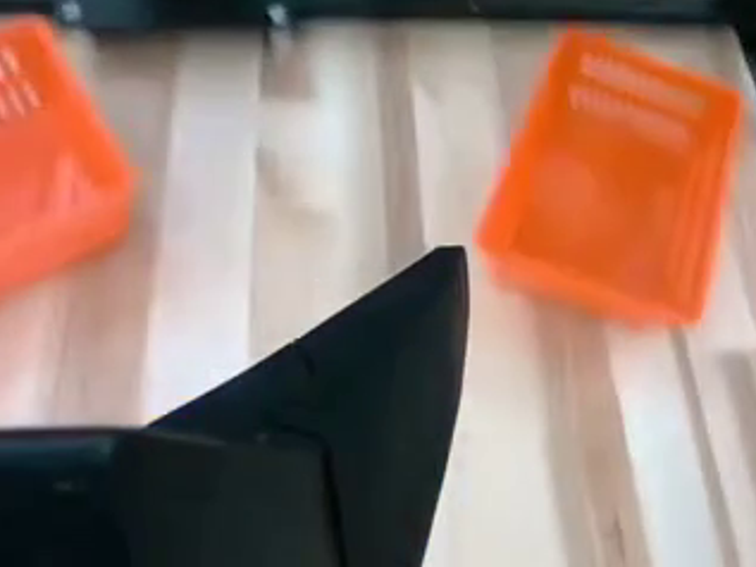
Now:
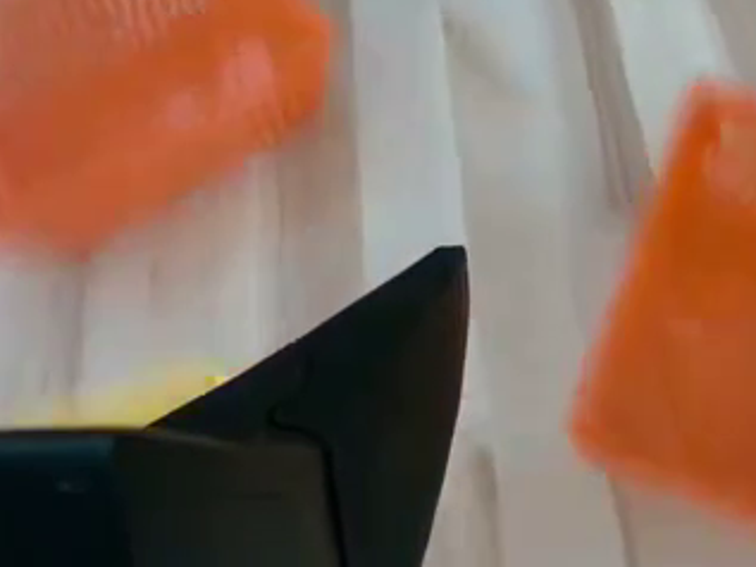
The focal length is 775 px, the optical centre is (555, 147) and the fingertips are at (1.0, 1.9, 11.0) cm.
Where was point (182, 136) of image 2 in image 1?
out of view
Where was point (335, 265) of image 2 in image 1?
[115, 393]
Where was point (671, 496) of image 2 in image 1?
out of view
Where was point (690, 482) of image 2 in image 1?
out of view
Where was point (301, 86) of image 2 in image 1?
[105, 217]
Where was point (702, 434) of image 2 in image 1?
out of view
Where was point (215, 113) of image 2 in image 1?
[11, 238]
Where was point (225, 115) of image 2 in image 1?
[21, 241]
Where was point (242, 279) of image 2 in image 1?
[15, 402]
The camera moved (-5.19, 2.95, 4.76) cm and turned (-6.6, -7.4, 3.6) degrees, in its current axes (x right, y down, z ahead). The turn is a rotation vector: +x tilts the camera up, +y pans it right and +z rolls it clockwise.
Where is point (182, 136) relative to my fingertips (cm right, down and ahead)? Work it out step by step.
Match in image 1: out of view, so can't triangulate
Depth ≈ 31.7 cm
Right of the camera ≈ -15.4 cm
Down from the camera ≈ -0.4 cm
Offset = (right, down, depth) - fingertips = (-15.4, -0.4, 31.7) - (1.0, 1.9, 11.0) = (-16.4, -2.3, 20.7) cm
If I closed now, would that point be between the fingertips? no
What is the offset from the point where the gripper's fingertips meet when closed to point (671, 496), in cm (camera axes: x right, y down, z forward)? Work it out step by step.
Match in image 1: out of view, so can't triangulate
Depth ≈ 29.5 cm
Right of the camera = (x - centre x) · depth / focal length = (671 - 555) · 29.5 / 775 = 4.4 cm
Down from the camera = (y - centre y) · depth / focal length = (496 - 147) · 29.5 / 775 = 13.3 cm
Offset = (right, down, depth) - fingertips = (4.4, 13.3, 29.5) - (1.0, 1.9, 11.0) = (3.4, 11.4, 18.5) cm
If I closed now, would that point be between the fingertips? no
